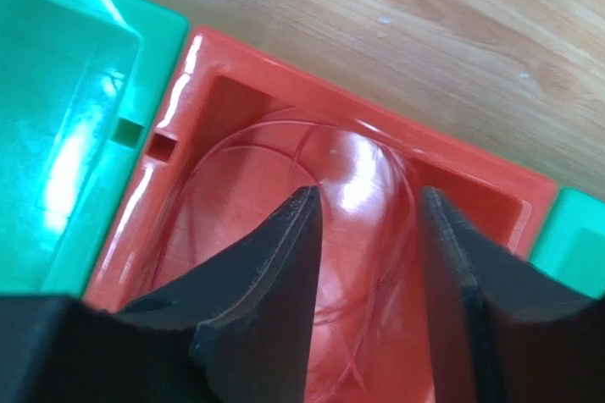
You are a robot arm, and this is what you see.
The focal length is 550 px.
Can you confirm the red plastic bin at <499, 184> lies to the right of the end effector?

yep

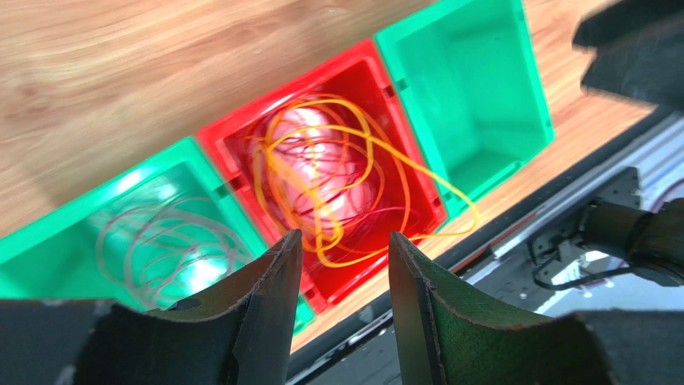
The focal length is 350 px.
Can you confirm the green bin at <457, 52> lies to the right of the end effector?

yep

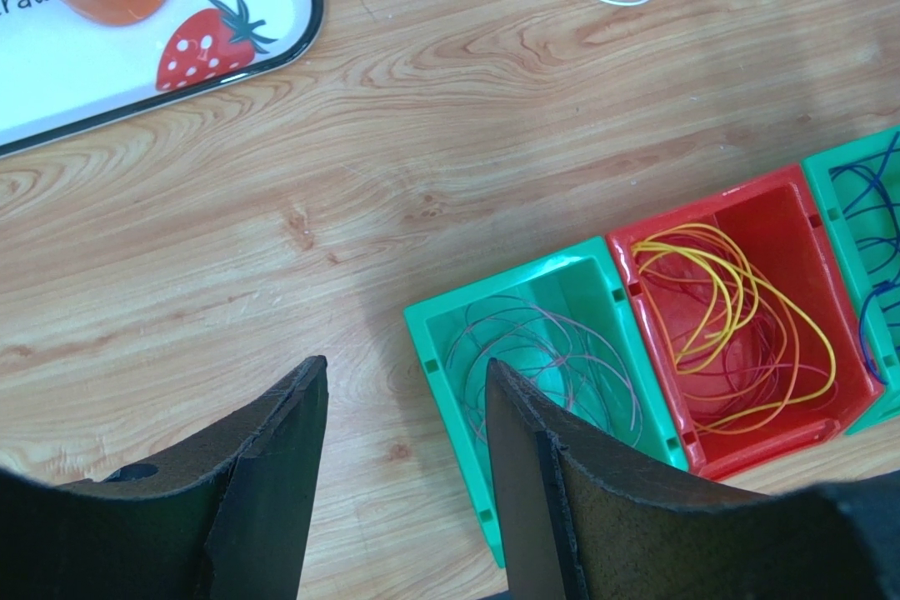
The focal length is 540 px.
Can you confirm the strawberry tray at <2, 73> lies to the right of the end effector?

nope

